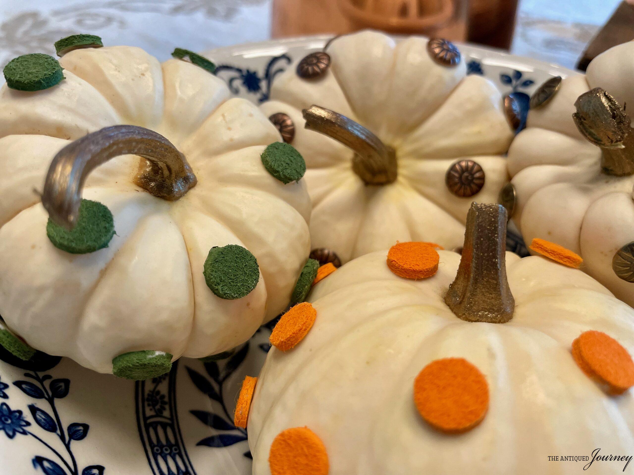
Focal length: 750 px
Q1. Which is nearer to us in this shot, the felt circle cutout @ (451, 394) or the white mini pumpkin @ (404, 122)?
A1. The felt circle cutout.

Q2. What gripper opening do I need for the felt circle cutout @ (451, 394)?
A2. 18 mm.

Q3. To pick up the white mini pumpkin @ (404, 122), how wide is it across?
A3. 80 mm.

